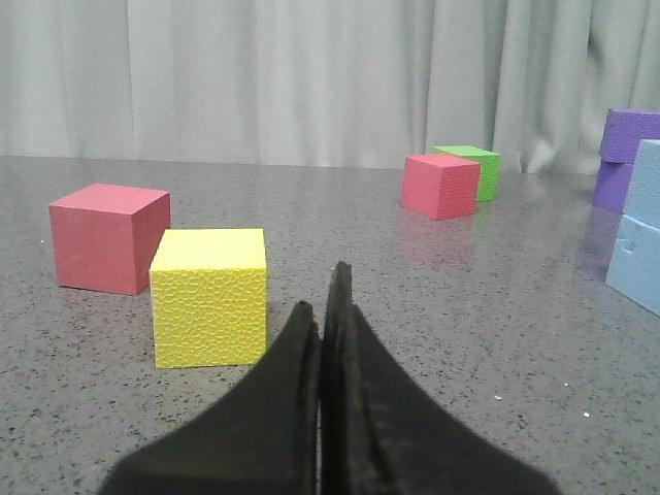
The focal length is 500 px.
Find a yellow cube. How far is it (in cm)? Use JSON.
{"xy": [209, 273], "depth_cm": 26.5}
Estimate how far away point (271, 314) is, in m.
0.34
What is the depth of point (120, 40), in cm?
71.5
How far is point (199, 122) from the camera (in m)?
0.76
